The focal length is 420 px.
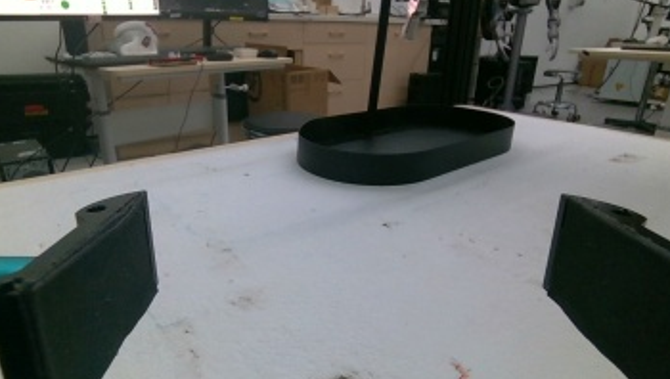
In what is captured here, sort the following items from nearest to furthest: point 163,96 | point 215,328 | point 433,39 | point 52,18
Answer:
1. point 215,328
2. point 52,18
3. point 163,96
4. point 433,39

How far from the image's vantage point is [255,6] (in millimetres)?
1794

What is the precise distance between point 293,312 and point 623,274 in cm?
15.8

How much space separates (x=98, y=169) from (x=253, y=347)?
0.299 metres

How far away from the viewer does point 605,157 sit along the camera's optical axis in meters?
0.493

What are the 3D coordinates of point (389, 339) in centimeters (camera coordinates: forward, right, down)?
(19.4, 2.5, 7.0)

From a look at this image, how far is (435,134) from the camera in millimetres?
566

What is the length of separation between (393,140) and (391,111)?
0.201 feet

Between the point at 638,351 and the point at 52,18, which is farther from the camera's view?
the point at 52,18

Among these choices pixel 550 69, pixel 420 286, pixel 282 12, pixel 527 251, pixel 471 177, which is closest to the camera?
pixel 420 286

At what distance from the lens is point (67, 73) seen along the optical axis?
92.39 inches

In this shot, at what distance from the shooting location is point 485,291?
0.769ft

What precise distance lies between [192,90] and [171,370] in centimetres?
206.9

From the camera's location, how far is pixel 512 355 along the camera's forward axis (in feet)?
0.623

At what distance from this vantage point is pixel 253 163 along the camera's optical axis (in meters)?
0.426

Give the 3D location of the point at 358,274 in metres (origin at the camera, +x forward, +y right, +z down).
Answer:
(0.244, 0.013, 0.050)

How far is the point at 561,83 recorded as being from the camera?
4503mm

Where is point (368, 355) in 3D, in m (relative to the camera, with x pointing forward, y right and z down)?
(0.184, 0.014, 0.073)

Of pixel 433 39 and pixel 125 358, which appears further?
pixel 433 39

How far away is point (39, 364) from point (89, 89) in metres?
2.826

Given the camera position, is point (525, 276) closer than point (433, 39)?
Yes

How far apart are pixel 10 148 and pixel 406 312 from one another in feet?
5.886

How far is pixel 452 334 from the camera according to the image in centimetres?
20.1
